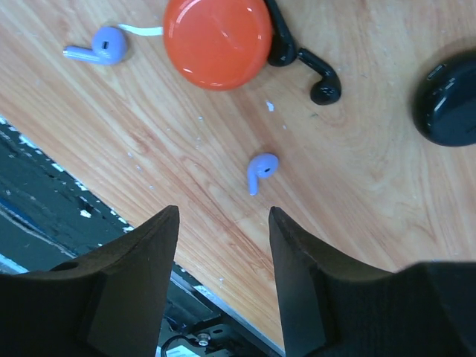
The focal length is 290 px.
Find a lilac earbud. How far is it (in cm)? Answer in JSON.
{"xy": [260, 169], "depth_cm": 17.8}
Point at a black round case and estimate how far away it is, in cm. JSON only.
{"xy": [450, 104], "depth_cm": 13.9}
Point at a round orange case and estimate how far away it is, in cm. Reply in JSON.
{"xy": [216, 33], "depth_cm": 12.3}
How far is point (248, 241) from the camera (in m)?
0.227
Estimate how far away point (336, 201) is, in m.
0.201
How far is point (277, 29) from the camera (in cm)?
13.0
